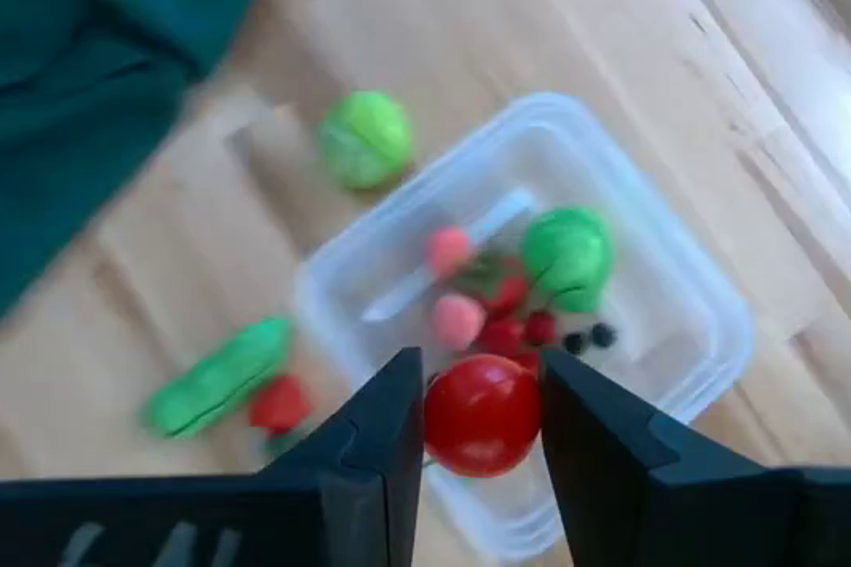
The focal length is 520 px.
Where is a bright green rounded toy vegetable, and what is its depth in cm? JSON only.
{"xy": [212, 389], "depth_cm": 26.6}
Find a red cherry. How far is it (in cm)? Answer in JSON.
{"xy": [499, 338], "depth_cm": 28.0}
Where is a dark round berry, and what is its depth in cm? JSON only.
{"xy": [603, 333], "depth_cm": 30.0}
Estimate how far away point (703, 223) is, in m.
0.32
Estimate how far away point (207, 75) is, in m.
0.30
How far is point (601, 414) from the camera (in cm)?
7.3
